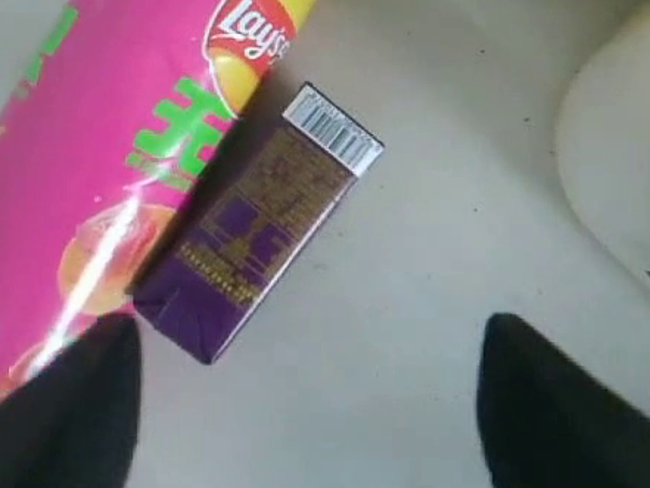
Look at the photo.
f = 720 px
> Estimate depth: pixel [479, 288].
Pixel [479, 288] lies at roughly 265 mm from the camera.
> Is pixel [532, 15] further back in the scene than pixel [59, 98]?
Yes
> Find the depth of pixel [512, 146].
The distance between the lens and pixel [512, 146] is 263 mm.
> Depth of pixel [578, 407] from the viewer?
The distance between the lens and pixel [578, 407] is 90 mm.
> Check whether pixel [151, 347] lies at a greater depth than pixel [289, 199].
Yes
